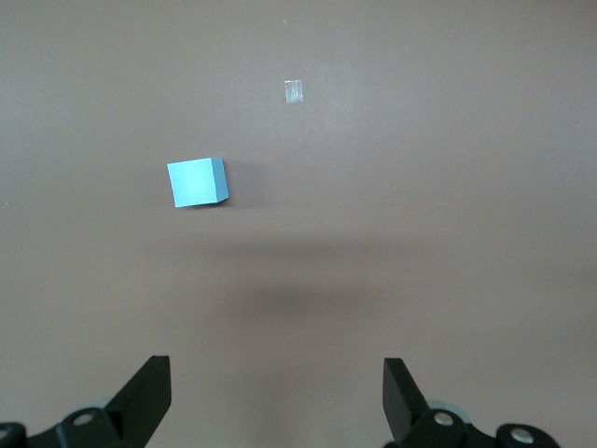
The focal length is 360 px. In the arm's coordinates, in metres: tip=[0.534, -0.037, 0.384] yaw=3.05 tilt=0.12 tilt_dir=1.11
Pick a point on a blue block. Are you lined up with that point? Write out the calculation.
Blue block: pixel (198, 181)
Where the gripper would land: (305, 217)
Error right in the picture ≈ -0.142 m
Error up in the picture ≈ 0.060 m
Picture right, in the arm's axes = (cos(yaw), sin(yaw)) = (cos(3.05), sin(3.05)) = (-0.996, 0.091)
Picture up, in the arm's axes = (-sin(yaw), cos(yaw)) = (-0.091, -0.996)
Move = error right · picture right + error up · picture up = -0.142 · (-0.996, 0.091) + 0.060 · (-0.091, -0.996) = (0.136, -0.073) m
Goal = tip + move = (0.534, -0.037) + (0.136, -0.073) = (0.670, -0.110) m
Length of the move = √(0.136² + (-0.073)²) = 0.154 m
Lined up (within 0.02 m)? 0.154 ≥ 0.02, so no
